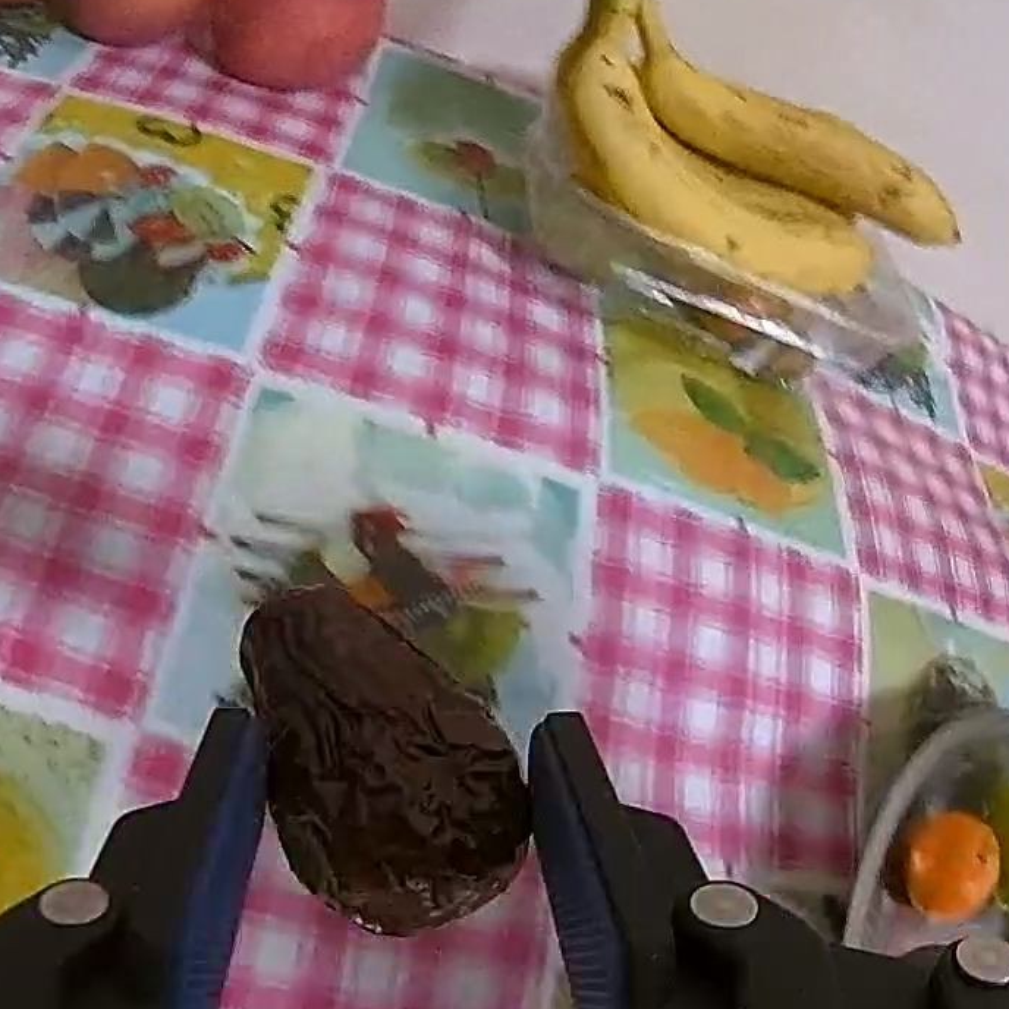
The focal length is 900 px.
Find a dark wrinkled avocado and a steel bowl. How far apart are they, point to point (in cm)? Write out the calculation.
Dark wrinkled avocado: pixel (399, 804), depth ≈ 11.9 cm
Steel bowl: pixel (986, 744), depth ≈ 28.0 cm
Difference across the image ≈ 23.4 cm
Depth difference = 28.0 - 11.9 = 16.1 cm
Straight-line distance = √(difference across the image² + depth difference²) = √(23.4² + 16.1²) = 28.4 cm
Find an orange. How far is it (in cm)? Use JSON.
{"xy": [954, 849], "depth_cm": 25.0}
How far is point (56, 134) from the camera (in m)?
0.320
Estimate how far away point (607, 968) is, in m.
0.072
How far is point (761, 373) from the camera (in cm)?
36.8
